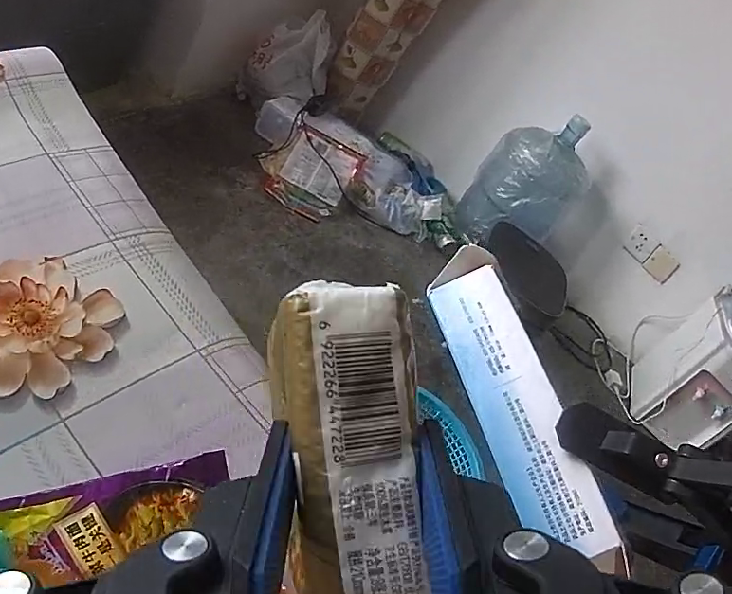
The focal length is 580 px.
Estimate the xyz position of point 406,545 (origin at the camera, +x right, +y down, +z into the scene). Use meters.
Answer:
(0.008, 0.049, 0.108)

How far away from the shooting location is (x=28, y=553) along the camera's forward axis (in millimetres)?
195

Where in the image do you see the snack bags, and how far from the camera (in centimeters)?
[127,527], 24.0 centimeters

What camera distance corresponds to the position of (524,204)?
1.45 meters

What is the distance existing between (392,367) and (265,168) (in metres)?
1.35

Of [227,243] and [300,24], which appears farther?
[300,24]

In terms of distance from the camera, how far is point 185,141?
1.31m

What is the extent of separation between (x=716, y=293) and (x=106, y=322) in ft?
5.52

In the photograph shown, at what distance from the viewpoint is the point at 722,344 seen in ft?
4.29

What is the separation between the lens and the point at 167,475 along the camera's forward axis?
267mm

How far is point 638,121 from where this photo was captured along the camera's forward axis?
4.724ft

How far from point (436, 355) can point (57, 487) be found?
1.06 metres

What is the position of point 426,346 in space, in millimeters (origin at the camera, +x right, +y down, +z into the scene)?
(131, 106, 1258)

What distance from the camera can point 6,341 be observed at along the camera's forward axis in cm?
27.4

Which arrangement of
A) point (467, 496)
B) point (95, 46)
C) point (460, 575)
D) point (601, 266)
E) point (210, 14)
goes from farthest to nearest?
point (601, 266) > point (210, 14) > point (95, 46) > point (467, 496) > point (460, 575)

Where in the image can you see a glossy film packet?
[350,413]

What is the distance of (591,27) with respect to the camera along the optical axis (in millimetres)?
1394

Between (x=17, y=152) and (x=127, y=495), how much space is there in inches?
10.76

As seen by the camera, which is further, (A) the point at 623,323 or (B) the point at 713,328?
(A) the point at 623,323
